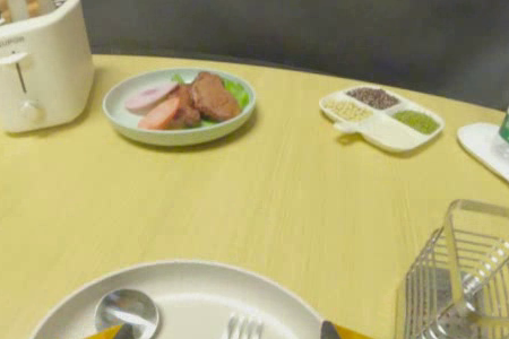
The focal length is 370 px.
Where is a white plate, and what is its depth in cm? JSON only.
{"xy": [235, 122], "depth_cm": 44.7}
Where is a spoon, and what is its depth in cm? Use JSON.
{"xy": [124, 309], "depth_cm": 25.5}
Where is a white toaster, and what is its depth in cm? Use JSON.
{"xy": [34, 57], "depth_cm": 39.7}
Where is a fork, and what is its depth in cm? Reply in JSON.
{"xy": [246, 328], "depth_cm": 25.8}
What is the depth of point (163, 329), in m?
0.255
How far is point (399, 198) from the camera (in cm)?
37.6
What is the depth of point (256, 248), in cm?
32.8
